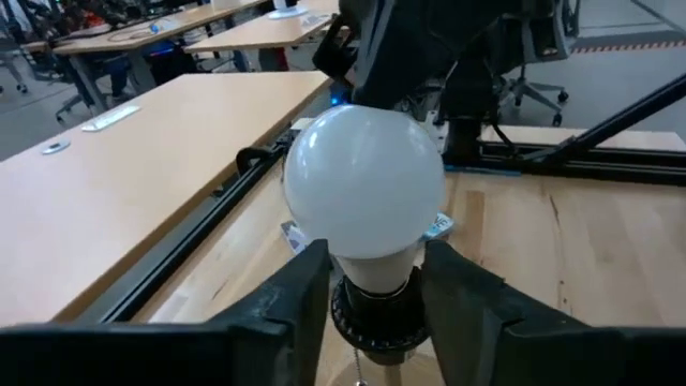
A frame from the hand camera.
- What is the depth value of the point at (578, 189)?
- 53.7 centimeters
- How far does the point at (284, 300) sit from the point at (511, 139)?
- 67.6 centimeters
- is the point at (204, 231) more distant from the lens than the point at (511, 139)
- No
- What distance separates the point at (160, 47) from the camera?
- 235.4 centimeters
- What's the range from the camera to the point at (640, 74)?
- 226.0 centimeters
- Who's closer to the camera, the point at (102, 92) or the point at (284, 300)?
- The point at (284, 300)
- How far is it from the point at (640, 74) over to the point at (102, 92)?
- 391.1 centimeters
